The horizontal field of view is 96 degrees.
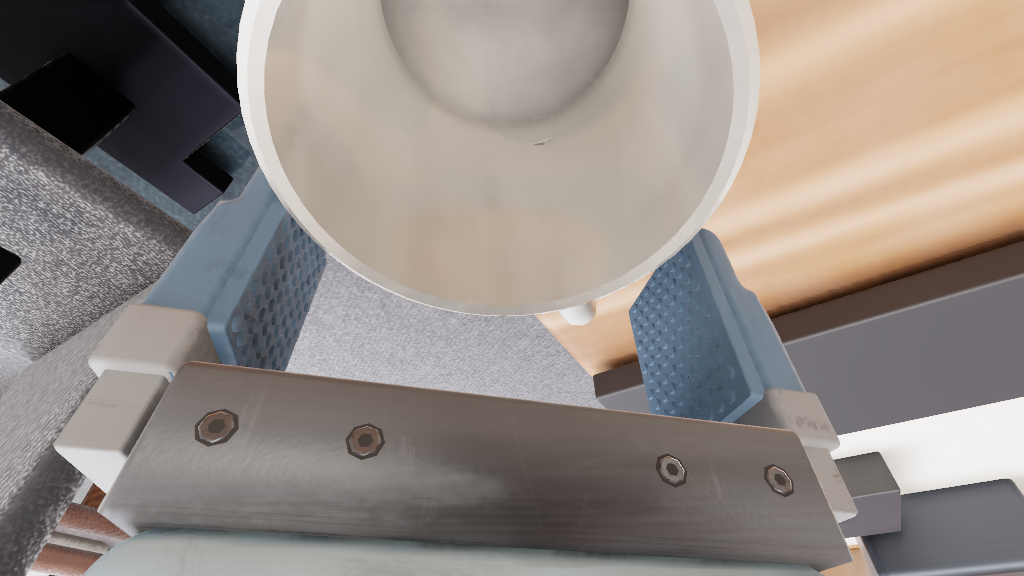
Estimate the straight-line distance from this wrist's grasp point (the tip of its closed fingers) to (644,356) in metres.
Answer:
0.054

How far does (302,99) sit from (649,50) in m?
0.090

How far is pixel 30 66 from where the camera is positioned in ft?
2.675

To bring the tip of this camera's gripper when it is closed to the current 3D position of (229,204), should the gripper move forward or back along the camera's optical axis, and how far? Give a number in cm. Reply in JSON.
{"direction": "back", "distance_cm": 3.9}

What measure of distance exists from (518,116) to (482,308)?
0.090 metres

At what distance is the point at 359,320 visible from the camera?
1.486 meters

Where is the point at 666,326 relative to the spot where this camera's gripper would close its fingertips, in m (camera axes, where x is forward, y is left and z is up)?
(-0.006, -0.046, -0.023)

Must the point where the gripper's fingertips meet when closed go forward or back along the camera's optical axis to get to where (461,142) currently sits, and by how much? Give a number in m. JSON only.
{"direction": "forward", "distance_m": 0.030}

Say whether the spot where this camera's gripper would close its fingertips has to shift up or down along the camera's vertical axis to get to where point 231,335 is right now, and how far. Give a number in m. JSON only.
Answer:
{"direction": "down", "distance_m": 0.020}

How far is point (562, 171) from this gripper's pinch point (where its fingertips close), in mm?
36

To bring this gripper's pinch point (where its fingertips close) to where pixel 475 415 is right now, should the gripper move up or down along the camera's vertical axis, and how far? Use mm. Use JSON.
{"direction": "down", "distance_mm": 30}

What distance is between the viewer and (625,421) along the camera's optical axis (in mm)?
71

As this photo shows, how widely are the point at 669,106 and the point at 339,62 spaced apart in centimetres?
8.1

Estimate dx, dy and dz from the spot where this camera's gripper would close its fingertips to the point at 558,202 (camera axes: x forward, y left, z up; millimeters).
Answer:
(8, -18, 13)

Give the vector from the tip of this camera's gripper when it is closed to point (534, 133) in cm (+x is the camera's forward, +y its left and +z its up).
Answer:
(3.7, -1.2, 4.4)

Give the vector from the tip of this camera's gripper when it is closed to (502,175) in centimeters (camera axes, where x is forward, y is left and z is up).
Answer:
(2.2, -0.1, 2.5)

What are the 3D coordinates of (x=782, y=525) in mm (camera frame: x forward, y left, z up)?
(65, -38, -34)

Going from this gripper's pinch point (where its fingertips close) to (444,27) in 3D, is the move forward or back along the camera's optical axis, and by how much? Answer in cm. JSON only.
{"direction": "forward", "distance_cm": 2.0}

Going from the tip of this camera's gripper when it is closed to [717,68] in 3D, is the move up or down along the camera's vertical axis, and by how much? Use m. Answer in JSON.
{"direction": "up", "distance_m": 0.027}

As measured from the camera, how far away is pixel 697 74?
0.307ft
